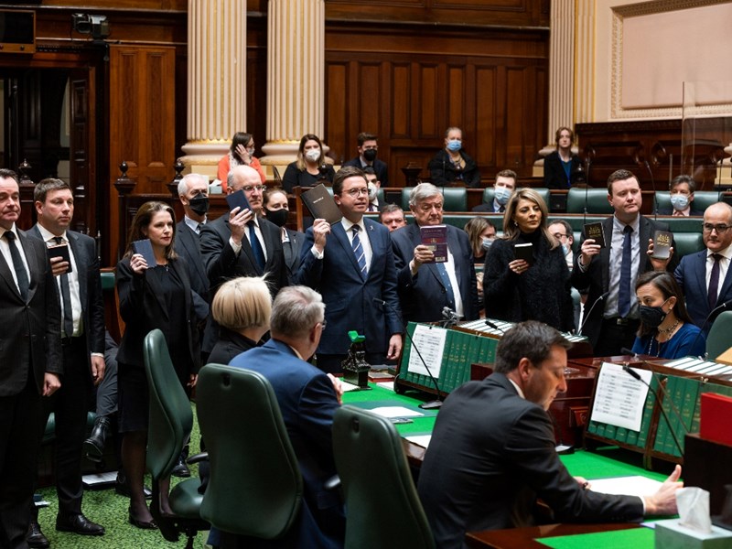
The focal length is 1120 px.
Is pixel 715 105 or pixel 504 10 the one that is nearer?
pixel 715 105

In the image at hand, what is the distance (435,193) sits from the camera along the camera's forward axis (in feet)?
17.5

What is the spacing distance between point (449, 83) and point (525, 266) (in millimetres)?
7978

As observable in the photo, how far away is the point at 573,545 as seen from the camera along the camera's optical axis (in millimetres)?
2490

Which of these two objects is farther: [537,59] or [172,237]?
[537,59]

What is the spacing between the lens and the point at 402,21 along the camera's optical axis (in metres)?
12.3

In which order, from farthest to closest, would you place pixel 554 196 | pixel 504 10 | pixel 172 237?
1. pixel 504 10
2. pixel 554 196
3. pixel 172 237

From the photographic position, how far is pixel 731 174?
951cm

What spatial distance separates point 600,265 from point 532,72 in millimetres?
7919

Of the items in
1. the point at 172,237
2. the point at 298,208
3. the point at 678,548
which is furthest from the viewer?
the point at 298,208

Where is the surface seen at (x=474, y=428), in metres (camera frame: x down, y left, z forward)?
(0.37, -0.26, 2.70)

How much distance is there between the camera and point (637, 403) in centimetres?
320

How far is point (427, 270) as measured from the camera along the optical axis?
5266 mm

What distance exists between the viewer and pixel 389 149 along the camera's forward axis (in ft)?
40.8

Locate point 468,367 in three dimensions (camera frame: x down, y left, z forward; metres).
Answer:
(0.33, -0.37, 4.01)

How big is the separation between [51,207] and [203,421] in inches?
66.9

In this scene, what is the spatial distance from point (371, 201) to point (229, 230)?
3440 mm

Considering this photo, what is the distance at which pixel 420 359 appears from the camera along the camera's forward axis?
4184 mm

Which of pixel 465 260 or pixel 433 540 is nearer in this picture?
pixel 433 540

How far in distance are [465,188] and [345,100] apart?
2.61m

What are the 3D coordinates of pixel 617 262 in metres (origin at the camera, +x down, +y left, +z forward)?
(-0.06, -1.19, 5.32)

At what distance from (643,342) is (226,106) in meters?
7.13

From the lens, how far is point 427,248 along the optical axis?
5.04 metres
